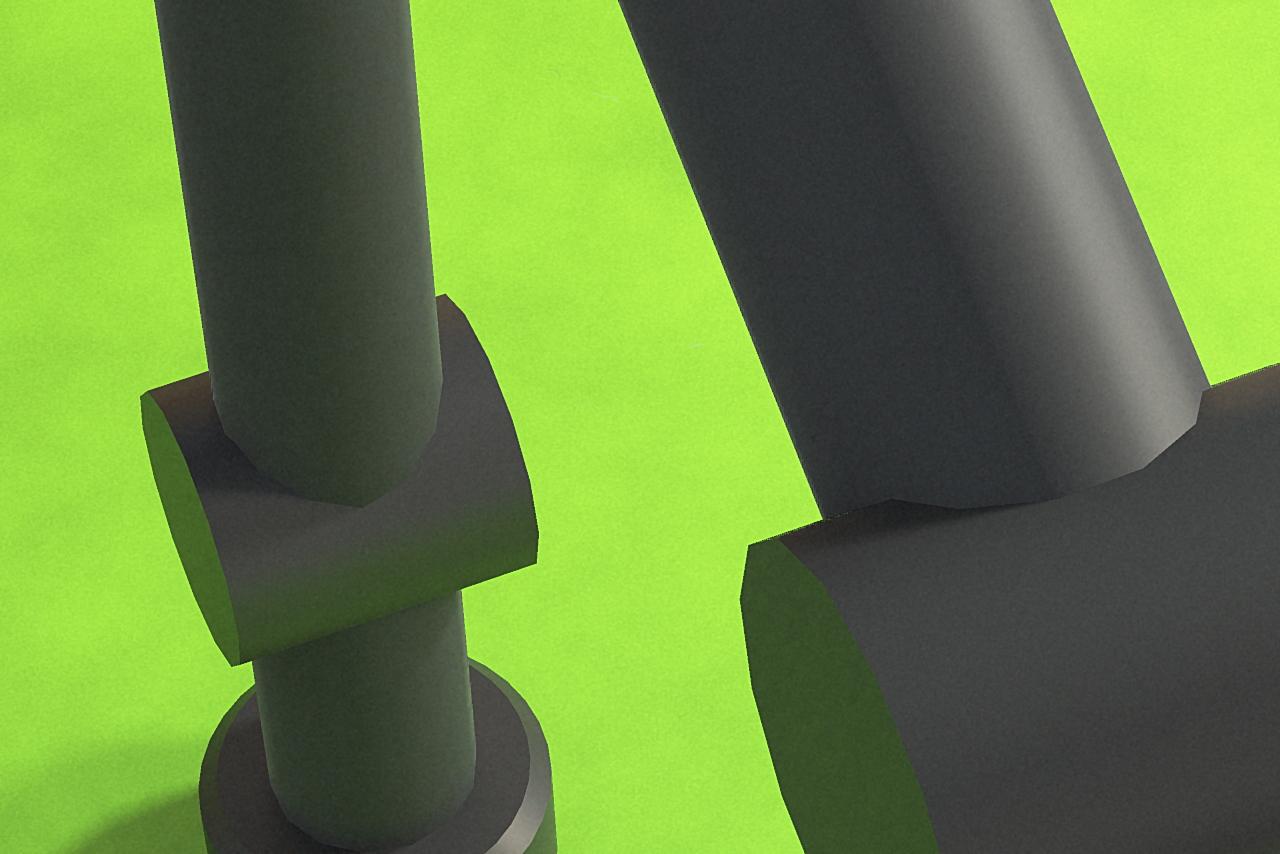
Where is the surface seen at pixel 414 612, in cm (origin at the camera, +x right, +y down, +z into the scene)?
(-4.1, 3.4, 86.0)

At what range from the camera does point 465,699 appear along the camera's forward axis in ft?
2.945

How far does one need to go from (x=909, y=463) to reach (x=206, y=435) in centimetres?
39.1

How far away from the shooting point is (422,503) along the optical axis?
833 millimetres

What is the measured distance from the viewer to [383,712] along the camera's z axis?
2.877ft

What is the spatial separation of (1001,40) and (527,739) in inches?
18.89

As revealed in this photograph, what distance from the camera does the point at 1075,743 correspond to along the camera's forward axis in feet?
1.423

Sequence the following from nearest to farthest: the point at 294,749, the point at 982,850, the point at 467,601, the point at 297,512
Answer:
the point at 982,850 → the point at 297,512 → the point at 294,749 → the point at 467,601

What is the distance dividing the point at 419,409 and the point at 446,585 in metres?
0.041

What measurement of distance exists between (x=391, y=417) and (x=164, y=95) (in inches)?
11.58

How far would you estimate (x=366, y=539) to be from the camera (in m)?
0.831

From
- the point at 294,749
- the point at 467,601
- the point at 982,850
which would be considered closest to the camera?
the point at 982,850

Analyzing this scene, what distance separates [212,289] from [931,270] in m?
0.359

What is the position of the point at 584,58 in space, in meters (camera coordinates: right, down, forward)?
(-0.013, -0.086, 1.097)

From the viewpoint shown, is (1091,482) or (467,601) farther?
(467,601)

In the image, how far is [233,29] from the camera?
2.421 feet

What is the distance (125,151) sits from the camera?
108.2 centimetres

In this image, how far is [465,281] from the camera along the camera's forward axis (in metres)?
1.052

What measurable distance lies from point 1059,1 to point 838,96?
25.85 inches

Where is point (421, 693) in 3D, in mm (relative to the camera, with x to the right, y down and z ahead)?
(-41, 50, 879)

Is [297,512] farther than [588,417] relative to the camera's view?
No

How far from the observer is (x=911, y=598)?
17.26 inches
